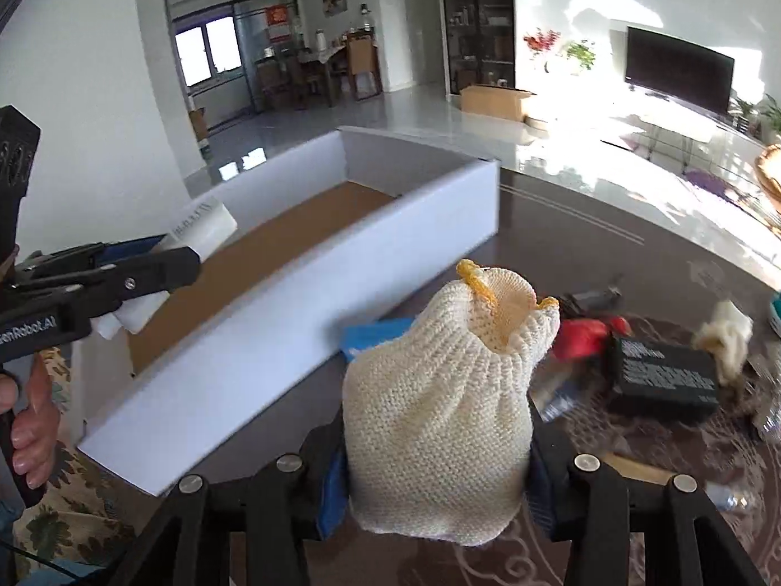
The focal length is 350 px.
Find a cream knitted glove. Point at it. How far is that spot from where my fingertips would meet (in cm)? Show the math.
Where the fingertips would meet: pixel (437, 403), depth ≈ 12.9 cm
Cream knitted glove: pixel (436, 410), depth ≈ 8.5 cm
Ahead = object depth - fingertip depth = 8.5 - 12.9 = -4.4 cm
Right of the fingertips ≈ -0.1 cm
Down from the fingertips ≈ -1.1 cm
Distance = √(ahead² + right² + down²) = √((-4.4)² + (-0.1)² + (-1.1)²) = 4.5 cm
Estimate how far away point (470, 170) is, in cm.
33.5
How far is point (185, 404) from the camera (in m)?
0.198
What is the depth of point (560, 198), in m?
0.483
